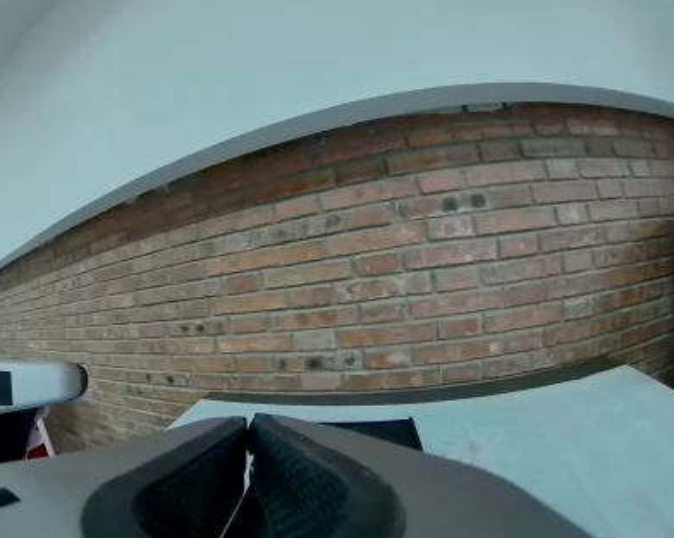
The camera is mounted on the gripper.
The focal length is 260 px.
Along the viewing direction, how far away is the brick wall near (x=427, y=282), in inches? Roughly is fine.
approx. 25 in
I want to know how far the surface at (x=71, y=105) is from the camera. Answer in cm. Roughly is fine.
approx. 56 cm
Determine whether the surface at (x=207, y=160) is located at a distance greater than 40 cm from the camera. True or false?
true
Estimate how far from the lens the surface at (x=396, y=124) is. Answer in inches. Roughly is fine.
approx. 25 in
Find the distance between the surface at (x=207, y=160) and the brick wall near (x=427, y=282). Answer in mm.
approx. 623 mm
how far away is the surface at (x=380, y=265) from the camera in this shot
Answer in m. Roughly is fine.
approx. 0.65 m
